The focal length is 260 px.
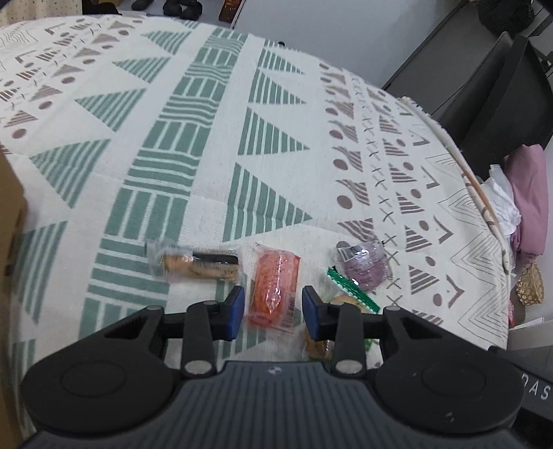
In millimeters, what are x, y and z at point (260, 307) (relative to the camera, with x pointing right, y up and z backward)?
(-8, -48, -154)

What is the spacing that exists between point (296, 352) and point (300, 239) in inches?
3.34

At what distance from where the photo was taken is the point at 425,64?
0.932 meters

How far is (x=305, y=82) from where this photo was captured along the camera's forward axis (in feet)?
1.009

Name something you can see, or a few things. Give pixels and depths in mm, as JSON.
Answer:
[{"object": "orange plastic-wrapped snack", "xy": [275, 282], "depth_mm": 162}, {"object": "patterned bedspread", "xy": [214, 145], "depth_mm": 206}]

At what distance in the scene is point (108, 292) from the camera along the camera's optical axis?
0.128 meters

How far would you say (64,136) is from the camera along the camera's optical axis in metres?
0.153

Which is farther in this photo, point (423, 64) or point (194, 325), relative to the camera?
point (423, 64)

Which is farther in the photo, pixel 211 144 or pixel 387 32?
pixel 387 32

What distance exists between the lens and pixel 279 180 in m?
0.214

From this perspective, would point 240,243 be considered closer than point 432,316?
Yes

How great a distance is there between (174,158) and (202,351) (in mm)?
161

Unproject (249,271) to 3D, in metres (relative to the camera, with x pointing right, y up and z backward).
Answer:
(-0.016, -0.027, -0.171)

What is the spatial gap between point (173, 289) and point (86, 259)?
62mm

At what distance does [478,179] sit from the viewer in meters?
0.405

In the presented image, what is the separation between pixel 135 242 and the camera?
5.83 inches

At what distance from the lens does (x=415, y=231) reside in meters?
0.256

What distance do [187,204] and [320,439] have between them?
6.46 inches
